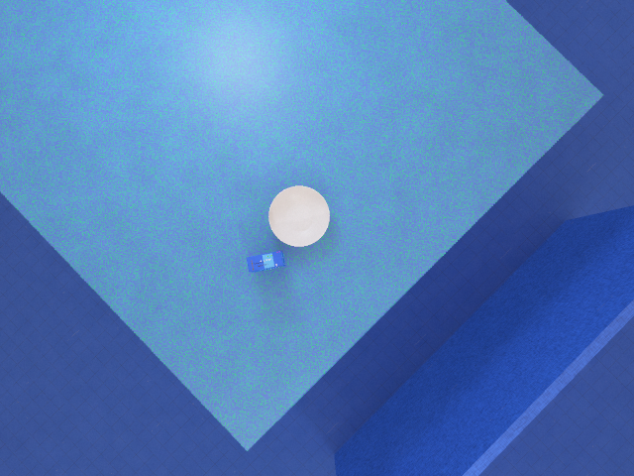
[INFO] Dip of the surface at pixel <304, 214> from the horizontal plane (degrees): 0°
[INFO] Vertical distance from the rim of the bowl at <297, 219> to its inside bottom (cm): 3.1cm
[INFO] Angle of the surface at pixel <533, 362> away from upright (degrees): 0°
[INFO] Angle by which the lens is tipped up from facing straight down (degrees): 4°
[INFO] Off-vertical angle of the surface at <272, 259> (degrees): 90°
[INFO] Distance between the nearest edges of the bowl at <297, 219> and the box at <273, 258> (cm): 1.7cm
